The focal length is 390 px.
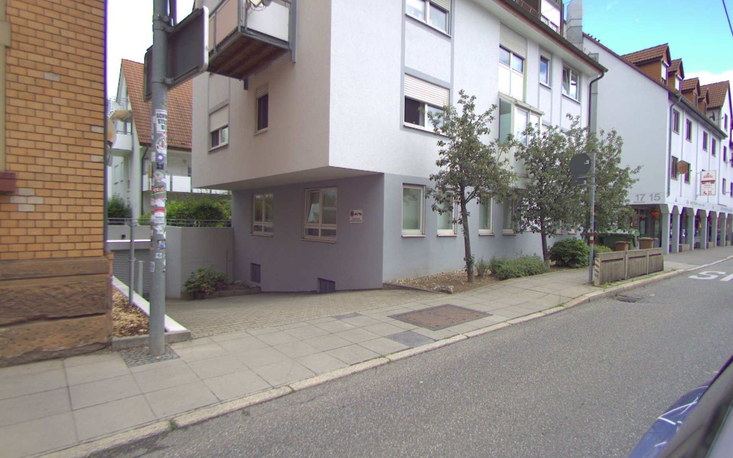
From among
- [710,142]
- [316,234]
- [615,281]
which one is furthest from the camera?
[710,142]

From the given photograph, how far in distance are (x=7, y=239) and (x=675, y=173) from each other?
1185 inches

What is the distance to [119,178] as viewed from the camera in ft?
99.0

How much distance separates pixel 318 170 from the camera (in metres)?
9.90

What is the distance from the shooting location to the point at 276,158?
10.6 metres

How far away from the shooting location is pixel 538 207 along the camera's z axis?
13110 millimetres

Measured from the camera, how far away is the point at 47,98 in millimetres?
3969

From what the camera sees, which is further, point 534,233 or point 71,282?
point 534,233

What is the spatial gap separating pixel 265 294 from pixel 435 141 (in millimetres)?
6994

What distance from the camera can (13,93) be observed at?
3789mm

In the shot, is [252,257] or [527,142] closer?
[527,142]

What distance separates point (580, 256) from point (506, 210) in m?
2.82

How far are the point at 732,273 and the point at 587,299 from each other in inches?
386

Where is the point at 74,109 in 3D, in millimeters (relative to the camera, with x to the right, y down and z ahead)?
(-3148, -1235, 4123)

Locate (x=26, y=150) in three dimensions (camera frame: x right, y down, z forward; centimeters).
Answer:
(-345, -76, 387)

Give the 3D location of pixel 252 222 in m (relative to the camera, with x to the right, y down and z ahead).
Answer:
(-4.74, -0.28, 16.05)

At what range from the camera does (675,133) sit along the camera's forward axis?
77.3 ft

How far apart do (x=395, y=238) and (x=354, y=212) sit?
1.47 metres

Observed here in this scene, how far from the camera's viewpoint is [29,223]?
12.8 feet

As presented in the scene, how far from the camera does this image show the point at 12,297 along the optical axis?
3764 millimetres

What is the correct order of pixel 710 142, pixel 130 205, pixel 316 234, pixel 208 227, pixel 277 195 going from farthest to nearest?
pixel 710 142
pixel 130 205
pixel 208 227
pixel 277 195
pixel 316 234

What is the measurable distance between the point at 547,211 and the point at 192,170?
45.2ft
